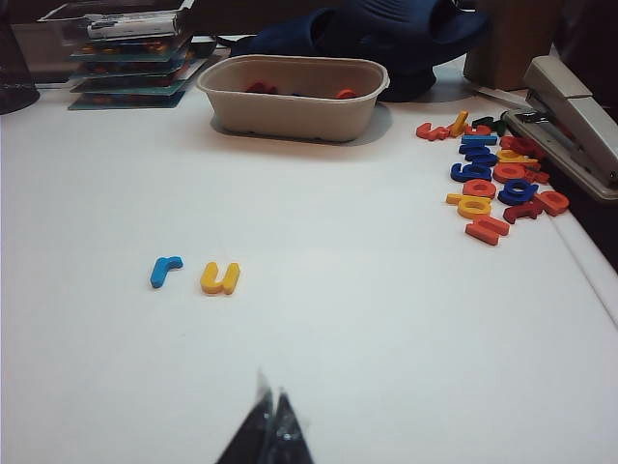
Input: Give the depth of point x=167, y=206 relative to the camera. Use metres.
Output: Approximately 0.357 metres.
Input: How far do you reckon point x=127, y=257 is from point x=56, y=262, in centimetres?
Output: Approximately 4.9 centimetres.
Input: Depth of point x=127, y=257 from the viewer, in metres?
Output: Looks like 0.310 metres.
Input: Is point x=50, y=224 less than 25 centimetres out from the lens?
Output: no
